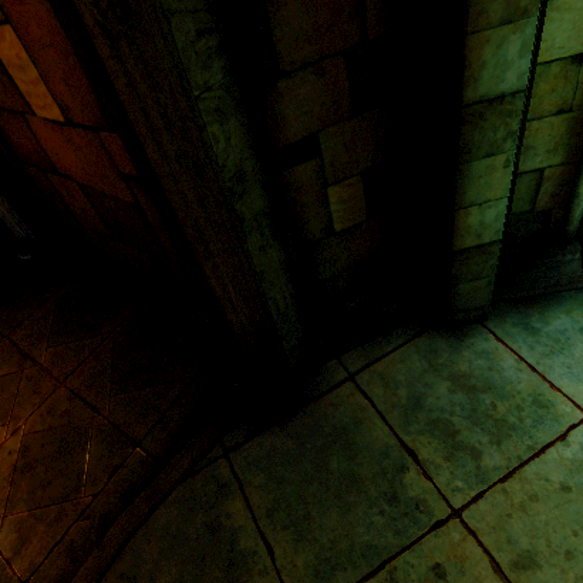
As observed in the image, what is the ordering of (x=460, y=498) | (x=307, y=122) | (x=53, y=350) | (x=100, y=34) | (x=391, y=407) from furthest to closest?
1. (x=53, y=350)
2. (x=391, y=407)
3. (x=460, y=498)
4. (x=307, y=122)
5. (x=100, y=34)

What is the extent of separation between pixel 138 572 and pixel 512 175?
353cm

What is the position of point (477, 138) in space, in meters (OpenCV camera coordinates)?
(1.02, -0.86, 2.50)

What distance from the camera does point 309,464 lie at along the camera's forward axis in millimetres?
3379

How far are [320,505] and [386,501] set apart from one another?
0.43 metres

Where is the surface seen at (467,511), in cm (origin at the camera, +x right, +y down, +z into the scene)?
(107, 132, 304)

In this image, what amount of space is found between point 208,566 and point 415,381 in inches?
74.9

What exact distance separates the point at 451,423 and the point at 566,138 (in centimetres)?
209

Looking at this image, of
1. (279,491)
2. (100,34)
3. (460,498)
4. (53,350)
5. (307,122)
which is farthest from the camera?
(53,350)

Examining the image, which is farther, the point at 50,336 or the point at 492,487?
the point at 50,336

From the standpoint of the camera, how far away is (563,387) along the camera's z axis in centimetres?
340

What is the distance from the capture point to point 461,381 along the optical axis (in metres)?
3.56

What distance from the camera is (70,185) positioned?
4160 millimetres

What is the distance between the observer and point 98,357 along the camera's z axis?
174 inches

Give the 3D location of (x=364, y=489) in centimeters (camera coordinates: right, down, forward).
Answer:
(47, 129, 321)

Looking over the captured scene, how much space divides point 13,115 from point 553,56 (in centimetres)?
415

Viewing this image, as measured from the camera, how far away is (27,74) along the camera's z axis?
3059 millimetres

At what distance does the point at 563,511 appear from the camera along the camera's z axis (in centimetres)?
295

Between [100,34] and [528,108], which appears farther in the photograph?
[528,108]

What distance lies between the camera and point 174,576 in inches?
122

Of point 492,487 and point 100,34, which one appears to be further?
point 492,487

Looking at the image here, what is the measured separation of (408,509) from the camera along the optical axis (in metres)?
3.10

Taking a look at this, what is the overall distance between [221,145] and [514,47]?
1494 mm
